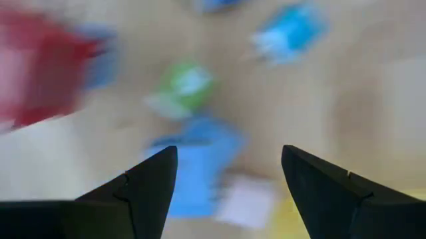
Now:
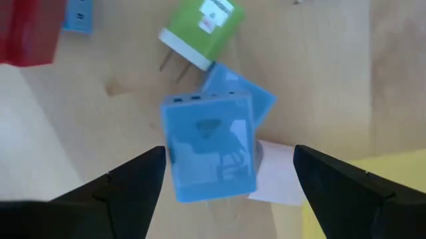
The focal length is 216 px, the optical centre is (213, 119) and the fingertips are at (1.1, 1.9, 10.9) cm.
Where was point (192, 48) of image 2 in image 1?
[177, 104]
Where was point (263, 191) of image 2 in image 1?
[234, 213]
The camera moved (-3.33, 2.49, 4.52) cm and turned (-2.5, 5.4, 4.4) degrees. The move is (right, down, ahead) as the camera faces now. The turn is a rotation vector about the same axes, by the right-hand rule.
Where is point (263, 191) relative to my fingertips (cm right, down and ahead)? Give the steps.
Match in image 1: (234, 213)
Lens distortion: small
Corrected for the turn = (234, 213) rotated by (2.5, -5.4, -4.4) degrees = (220, 200)
Parallax in x = 220 − 263 = -43 px
Pixels from centre = 220 − 213 = 7 px
Depth = (focal length × move right − pixels from centre × move ahead) ÷ parallax = (216 × (-3.33) − 7 × 4.52) ÷ (-43) = (-719.28 − 31.64) ÷ (-43) = -750.92 ÷ (-43) = 17.5 cm
Right of the camera = (x − centre x) × depth ÷ focal length = (263 − 213) × 17.5 ÷ 216 = 4.1 cm
Down from the camera = (y − centre y) × depth ÷ focal length = (191 − 119) × 17.5 ÷ 216 = 5.8 cm
From the fingertips = (right, down, depth) − fingertips = (4.1, 5.8, 17.5) − (1.1, 1.9, 10.9) = (3.0, 3.9, 6.6) cm
Between the fingers? no
